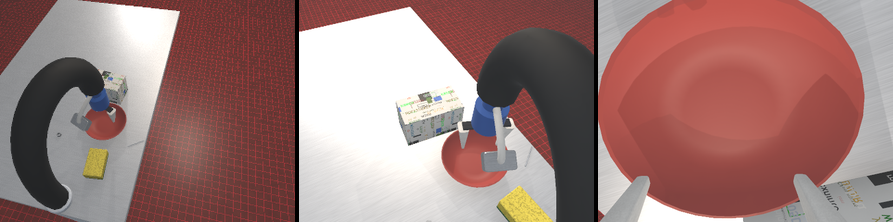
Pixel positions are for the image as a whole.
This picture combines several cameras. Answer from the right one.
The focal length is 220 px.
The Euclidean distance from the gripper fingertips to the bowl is 0.067 metres.
